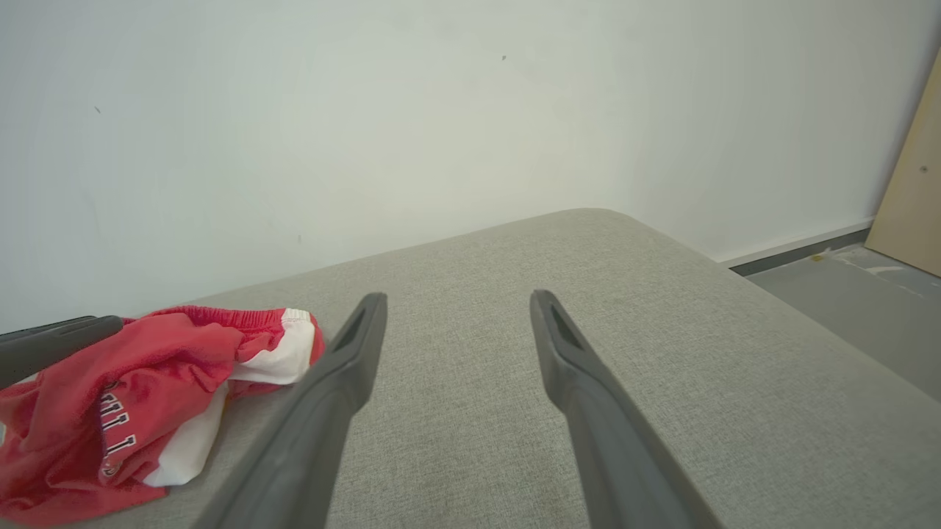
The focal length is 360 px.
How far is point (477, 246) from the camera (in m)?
0.447
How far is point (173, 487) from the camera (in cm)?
21.5
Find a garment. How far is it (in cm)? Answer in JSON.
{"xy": [146, 375], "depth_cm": 19.3}
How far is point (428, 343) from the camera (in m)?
0.294
